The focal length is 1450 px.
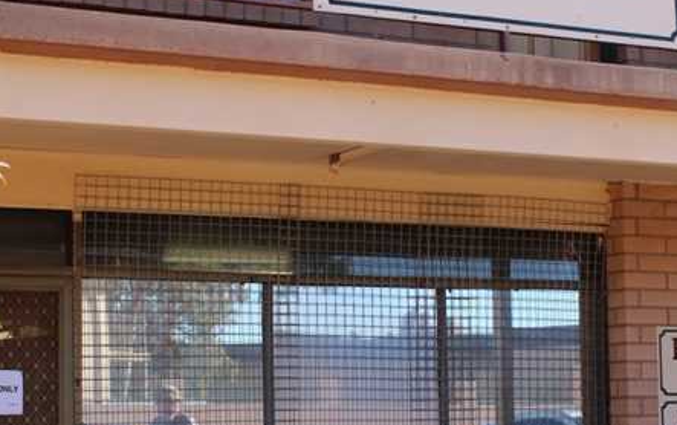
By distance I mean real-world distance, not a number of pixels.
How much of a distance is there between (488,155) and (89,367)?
2.26 metres

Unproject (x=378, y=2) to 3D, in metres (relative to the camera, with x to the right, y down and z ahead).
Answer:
(0.17, -0.89, 6.23)

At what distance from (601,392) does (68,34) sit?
426 cm

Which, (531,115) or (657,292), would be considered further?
(657,292)

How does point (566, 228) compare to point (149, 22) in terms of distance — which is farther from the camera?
point (566, 228)

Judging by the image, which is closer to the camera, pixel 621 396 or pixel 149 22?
pixel 149 22

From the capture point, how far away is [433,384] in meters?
8.00

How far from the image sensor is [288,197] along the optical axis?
7678 mm

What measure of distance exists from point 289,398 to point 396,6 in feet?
7.79

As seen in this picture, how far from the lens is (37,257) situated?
23.6 feet

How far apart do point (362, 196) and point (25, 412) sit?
213 centimetres

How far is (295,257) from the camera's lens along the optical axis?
7740 millimetres

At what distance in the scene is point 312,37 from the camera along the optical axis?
230 inches

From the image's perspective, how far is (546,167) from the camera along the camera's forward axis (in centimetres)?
727

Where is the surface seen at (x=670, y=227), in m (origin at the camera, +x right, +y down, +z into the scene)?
(1.92, 0.09, 8.49)

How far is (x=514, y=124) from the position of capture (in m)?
6.39

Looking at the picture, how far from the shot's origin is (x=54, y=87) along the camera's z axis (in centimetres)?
550

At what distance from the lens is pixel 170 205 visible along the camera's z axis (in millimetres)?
7394

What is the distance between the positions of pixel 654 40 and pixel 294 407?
2.63m

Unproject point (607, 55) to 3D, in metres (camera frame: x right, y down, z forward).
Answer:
(1.57, -0.91, 8.60)

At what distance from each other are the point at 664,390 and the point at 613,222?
3.28ft
